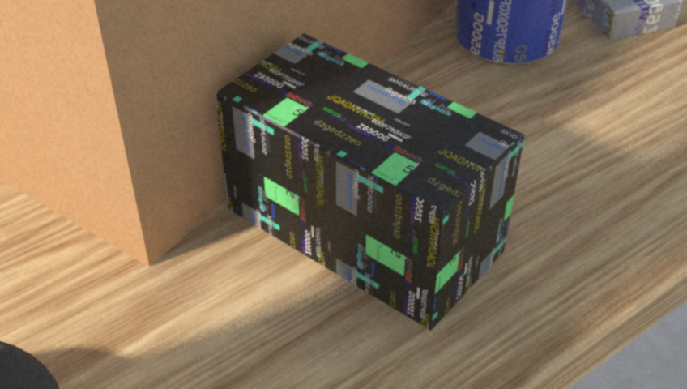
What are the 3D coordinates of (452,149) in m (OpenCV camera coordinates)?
(0.047, -0.019, 0.397)

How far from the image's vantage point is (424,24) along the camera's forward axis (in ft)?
1.97

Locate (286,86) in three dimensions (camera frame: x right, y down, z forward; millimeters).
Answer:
(-26, -50, 429)

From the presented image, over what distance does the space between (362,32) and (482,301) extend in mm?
183

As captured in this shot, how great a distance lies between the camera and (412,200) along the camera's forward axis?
37.8cm

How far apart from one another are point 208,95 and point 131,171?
5.3cm

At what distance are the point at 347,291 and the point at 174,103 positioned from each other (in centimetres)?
11.9

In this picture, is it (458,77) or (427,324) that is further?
(458,77)

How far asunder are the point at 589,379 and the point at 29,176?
4.021 ft

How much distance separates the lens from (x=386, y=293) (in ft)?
1.40

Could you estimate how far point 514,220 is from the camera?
0.47 metres

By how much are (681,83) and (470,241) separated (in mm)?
228

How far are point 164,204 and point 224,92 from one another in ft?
0.20

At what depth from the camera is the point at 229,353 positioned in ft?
1.35

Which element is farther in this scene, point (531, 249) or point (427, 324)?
point (531, 249)

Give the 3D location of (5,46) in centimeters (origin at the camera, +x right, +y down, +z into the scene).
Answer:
(-14.9, -6.5, 40.8)

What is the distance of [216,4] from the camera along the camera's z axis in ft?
1.35

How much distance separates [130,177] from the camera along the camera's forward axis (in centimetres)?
40.9

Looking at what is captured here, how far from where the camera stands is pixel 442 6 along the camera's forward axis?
613 mm

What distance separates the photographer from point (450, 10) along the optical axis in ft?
2.02

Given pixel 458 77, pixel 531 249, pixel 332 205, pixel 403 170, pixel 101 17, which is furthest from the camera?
pixel 458 77

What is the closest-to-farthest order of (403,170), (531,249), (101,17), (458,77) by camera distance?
(101,17) → (403,170) → (531,249) → (458,77)
